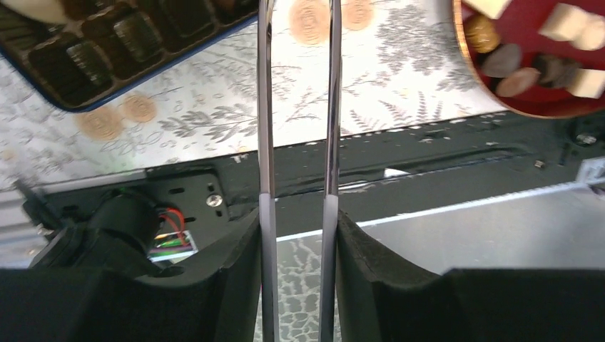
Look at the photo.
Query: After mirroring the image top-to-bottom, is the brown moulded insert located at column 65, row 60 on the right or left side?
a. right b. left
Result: b
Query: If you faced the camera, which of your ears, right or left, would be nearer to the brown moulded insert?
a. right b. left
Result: a
